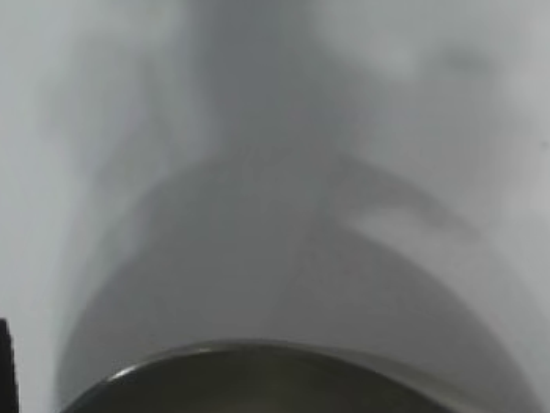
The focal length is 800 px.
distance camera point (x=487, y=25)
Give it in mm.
289 mm
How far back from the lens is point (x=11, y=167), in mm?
371 mm
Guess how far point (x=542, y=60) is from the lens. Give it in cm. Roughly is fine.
28 cm
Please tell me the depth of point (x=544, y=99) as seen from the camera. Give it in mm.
282 mm
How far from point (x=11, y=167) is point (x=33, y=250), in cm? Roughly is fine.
4 cm
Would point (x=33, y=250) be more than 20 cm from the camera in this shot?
Yep
